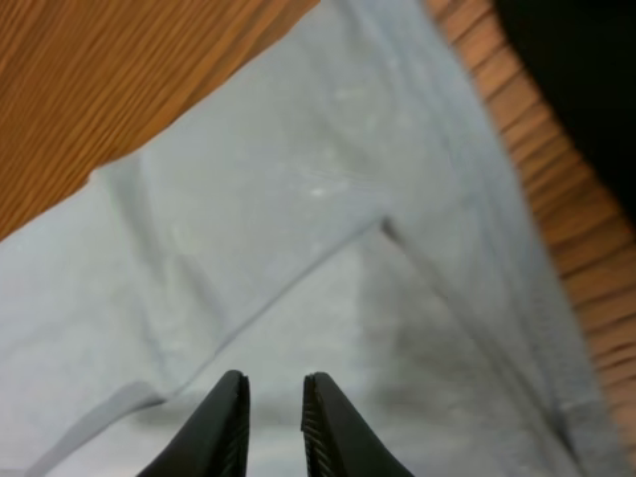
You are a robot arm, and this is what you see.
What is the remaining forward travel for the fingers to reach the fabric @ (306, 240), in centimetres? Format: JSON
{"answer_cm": 7.9}
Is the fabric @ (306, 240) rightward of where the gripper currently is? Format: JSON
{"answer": true}
